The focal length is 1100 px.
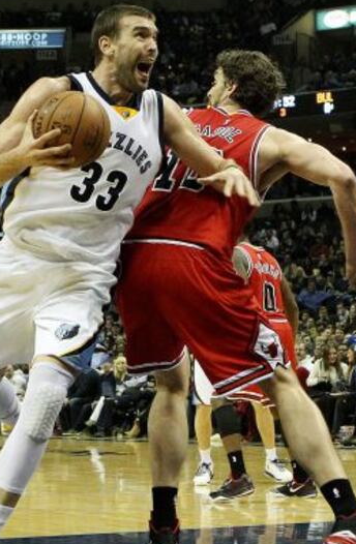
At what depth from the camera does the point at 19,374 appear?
613 inches

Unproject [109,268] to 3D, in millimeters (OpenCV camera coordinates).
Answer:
(-228, -12, 3643)

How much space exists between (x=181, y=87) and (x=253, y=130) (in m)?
23.1

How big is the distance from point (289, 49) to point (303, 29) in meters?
1.65

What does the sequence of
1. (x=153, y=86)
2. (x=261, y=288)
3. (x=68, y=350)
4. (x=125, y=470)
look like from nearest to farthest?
(x=68, y=350)
(x=261, y=288)
(x=125, y=470)
(x=153, y=86)

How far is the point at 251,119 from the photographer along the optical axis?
4.23 m

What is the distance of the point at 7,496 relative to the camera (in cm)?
329

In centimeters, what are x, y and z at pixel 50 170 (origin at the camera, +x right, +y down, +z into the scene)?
(-42, -33, 359)

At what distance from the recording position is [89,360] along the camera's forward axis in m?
3.48

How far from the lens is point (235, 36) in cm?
2807

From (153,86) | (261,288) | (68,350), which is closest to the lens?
(68,350)

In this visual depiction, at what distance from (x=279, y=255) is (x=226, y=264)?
16592 millimetres

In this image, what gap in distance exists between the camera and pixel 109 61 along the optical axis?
3762 millimetres

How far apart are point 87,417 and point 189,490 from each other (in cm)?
759

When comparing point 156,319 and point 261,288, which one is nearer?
point 156,319

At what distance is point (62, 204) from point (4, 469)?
0.87 metres

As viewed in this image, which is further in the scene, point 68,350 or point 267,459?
point 267,459

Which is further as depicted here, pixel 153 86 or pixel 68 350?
pixel 153 86

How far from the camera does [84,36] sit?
101 ft

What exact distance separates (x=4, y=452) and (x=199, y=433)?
438 centimetres

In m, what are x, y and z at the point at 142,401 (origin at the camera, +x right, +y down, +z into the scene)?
(-0.46, 1.66, 14.03)

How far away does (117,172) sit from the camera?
364 centimetres

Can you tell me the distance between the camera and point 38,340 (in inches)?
135
